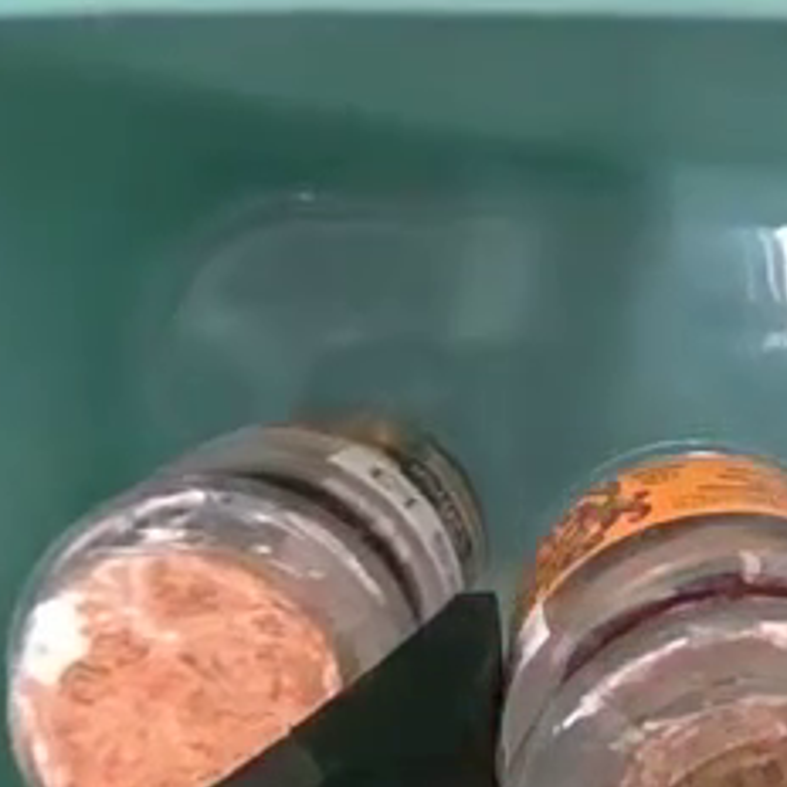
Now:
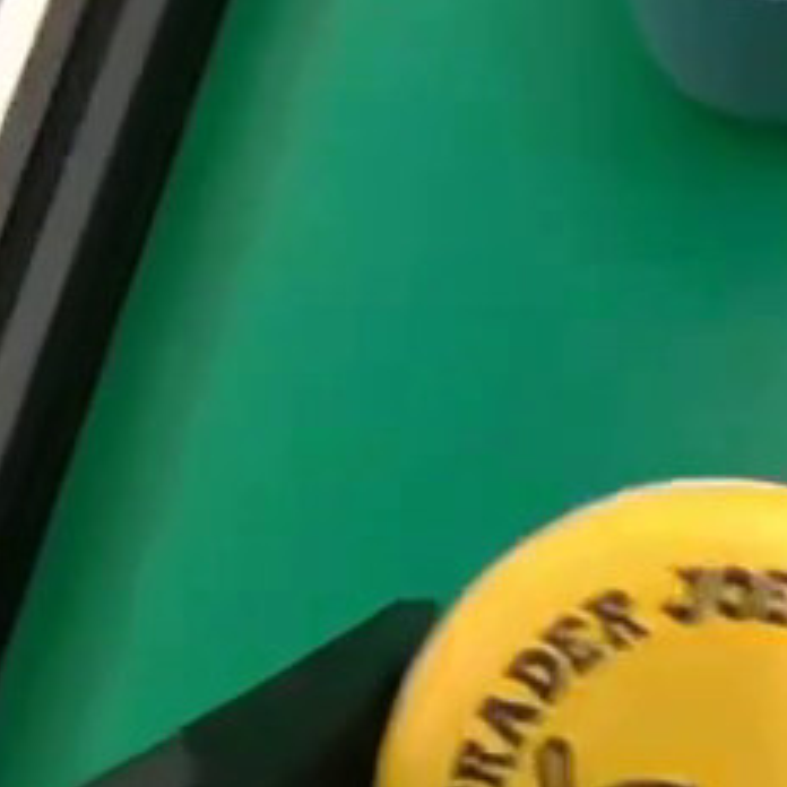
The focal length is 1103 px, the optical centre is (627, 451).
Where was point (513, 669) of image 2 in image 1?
moved
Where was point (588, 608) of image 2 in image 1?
moved
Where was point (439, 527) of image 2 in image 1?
out of view
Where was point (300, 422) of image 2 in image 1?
out of view
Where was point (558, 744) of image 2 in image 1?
out of view
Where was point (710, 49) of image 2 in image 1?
out of view
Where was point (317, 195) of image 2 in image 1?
out of view
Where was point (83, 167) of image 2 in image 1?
out of view
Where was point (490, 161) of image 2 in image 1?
out of view
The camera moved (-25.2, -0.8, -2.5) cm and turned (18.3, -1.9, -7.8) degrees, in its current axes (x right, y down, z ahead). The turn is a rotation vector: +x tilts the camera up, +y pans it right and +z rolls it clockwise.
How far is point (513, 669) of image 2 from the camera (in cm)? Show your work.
In image 1: it moved, so can't triangulate
Depth by eye: about 7.2 cm
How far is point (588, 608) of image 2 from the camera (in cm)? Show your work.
In image 1: it moved, so can't triangulate
Depth by eye: about 7.3 cm
